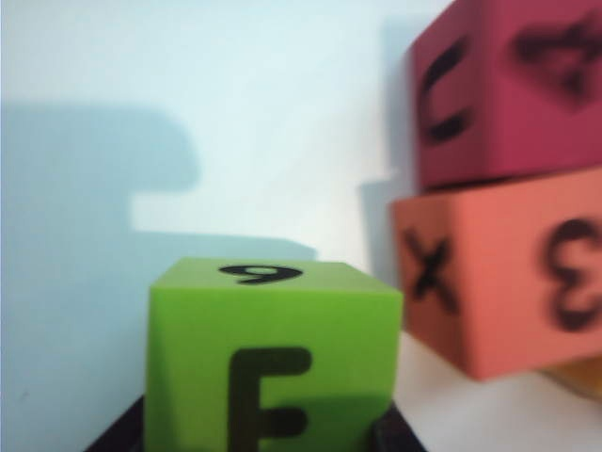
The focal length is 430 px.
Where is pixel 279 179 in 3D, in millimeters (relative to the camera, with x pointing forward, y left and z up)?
(151, 10, 17)

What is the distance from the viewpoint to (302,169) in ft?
0.498

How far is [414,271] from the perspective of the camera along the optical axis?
0.473 ft

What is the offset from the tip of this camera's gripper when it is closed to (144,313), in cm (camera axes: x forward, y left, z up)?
(5.2, 4.7, 0.8)

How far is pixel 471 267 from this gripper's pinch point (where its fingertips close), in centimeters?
6.0

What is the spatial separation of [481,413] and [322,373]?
0.113 m

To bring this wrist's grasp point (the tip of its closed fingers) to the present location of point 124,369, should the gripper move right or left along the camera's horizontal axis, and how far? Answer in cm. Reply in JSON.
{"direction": "left", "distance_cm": 5.4}

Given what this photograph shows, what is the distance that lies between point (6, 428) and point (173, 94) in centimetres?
12.5

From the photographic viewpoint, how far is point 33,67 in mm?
135

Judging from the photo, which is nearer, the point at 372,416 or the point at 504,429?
the point at 372,416

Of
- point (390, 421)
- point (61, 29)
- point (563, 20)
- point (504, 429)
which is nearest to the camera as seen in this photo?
point (390, 421)

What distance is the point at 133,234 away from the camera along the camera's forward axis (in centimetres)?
14.4

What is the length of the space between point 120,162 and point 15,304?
0.058 meters

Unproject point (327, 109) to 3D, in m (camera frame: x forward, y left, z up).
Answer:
(0.151, -0.007, 0.042)

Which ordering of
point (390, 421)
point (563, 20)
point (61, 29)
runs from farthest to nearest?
point (61, 29) → point (563, 20) → point (390, 421)

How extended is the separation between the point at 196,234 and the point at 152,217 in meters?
0.015

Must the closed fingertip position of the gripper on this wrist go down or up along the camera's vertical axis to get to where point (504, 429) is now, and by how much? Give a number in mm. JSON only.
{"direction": "down", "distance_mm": 44}

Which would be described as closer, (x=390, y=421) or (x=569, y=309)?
(x=390, y=421)

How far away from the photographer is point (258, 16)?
0.144 m

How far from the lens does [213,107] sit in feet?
0.475

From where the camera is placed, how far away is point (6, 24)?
0.132 metres

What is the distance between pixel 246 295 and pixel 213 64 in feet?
0.298

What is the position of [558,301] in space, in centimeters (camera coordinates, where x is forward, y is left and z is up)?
(11.6, -6.7, -2.0)

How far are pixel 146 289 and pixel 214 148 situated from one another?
0.054 metres

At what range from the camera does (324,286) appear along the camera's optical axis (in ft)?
0.307

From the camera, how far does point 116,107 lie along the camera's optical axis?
140mm

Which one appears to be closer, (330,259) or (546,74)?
(546,74)
